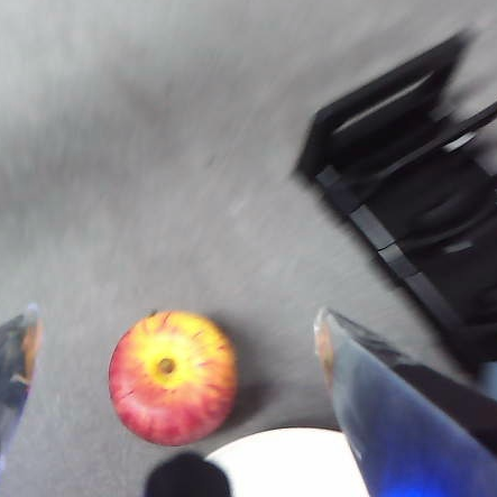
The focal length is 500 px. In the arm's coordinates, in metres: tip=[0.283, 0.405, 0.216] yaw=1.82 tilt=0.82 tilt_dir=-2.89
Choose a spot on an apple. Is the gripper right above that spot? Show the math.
Apple: at (172, 376)
Where the gripper would land: (177, 391)
Error right in the image ≈ -0.002 m
Error up in the image ≈ 0.008 m
Image right, in the arm's axes = (cos(yaw), sin(yaw)) = (cos(1.82), sin(1.82)) = (-0.247, 0.969)
Image up, in the arm's axes = (-sin(yaw), cos(yaw)) = (-0.969, -0.247)
Move = error right * image right + error up * image up = -0.002 * (-0.247, 0.969) + 0.008 * (-0.969, -0.247) = (-0.007, -0.004) m
Goal = tip + move = (0.283, 0.405) + (-0.007, -0.004) = (0.276, 0.401) m
Length of the move = sqrt((-0.007)^2 + (-0.004)^2) = 0.008 m
Lined up (within 0.02 m)? 0.008 < 0.02, so yes
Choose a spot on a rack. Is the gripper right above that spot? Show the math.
Rack: at (419, 218)
Where the gripper would land: (177, 391)
Error right in the image ≈ 0.156 m
Error up in the image ≈ 0.114 m
Image right, in the arm's axes = (cos(yaw), sin(yaw)) = (cos(1.82), sin(1.82)) = (-0.247, 0.969)
Image up, in the arm's axes = (-sin(yaw), cos(yaw)) = (-0.969, -0.247)
Move = error right * image right + error up * image up = 0.156 * (-0.247, 0.969) + 0.114 * (-0.969, -0.247) = (-0.149, 0.123) m
Goal = tip + move = (0.283, 0.405) + (-0.149, 0.123) = (0.134, 0.528) m
Length of the move = sqrt((-0.149)^2 + 0.123^2) = 0.193 m
Lined up (within 0.02 m)? 0.193 >= 0.02, so no
